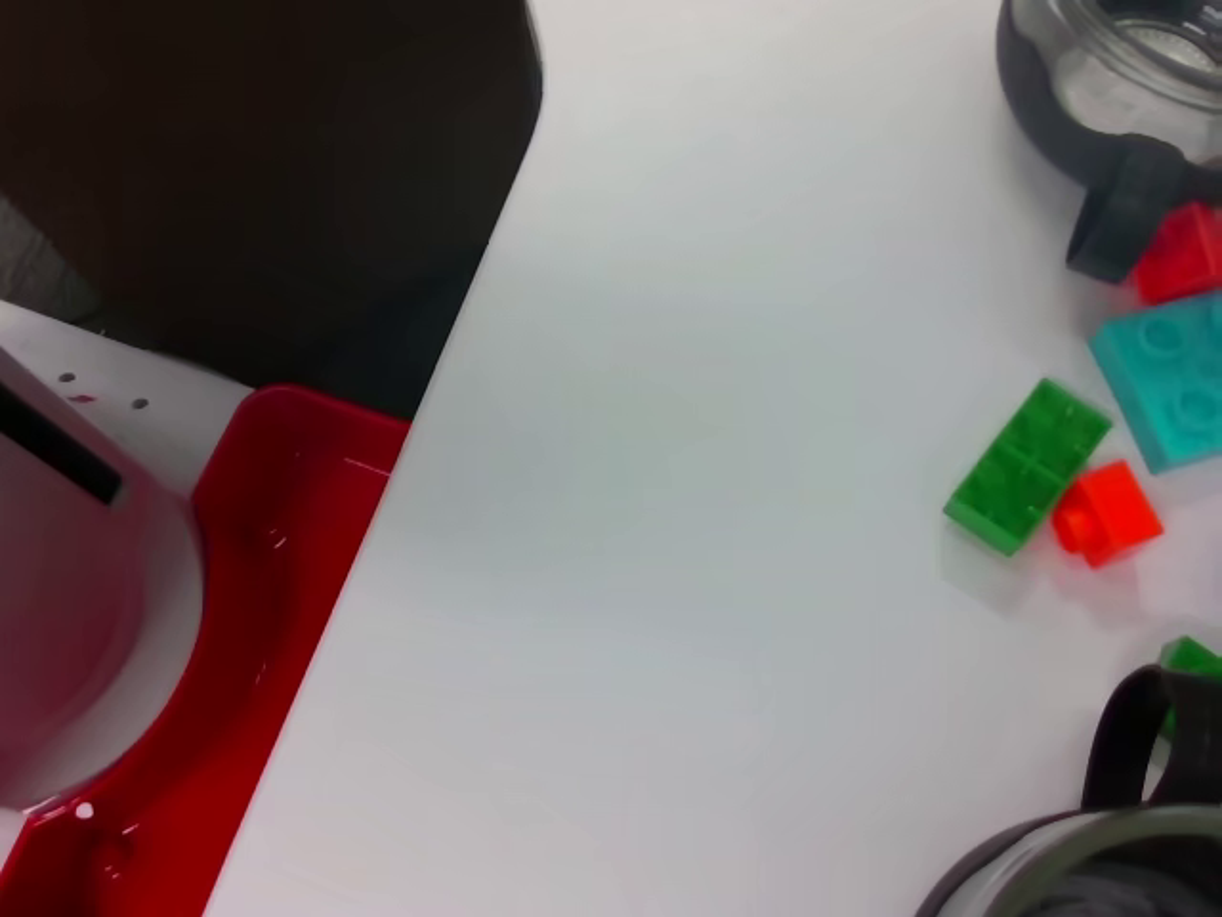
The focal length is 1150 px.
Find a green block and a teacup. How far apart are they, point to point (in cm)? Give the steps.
Green block: at (1030, 465), depth ≈ 22.7 cm
Teacup: at (1117, 65), depth ≈ 21.4 cm
Difference across the image ≈ 7.4 cm
Depth difference = 22.7 - 21.4 = 1.3 cm
Distance = √(difference across the image² + depth difference²) = √(7.4² + 1.3²) = 7.5 cm
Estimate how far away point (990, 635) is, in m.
0.23
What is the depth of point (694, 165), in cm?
26.2
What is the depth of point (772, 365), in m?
0.25
